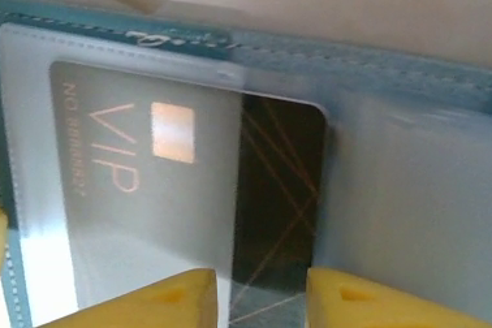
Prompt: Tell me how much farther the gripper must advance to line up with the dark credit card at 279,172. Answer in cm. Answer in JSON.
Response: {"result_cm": 0.5}

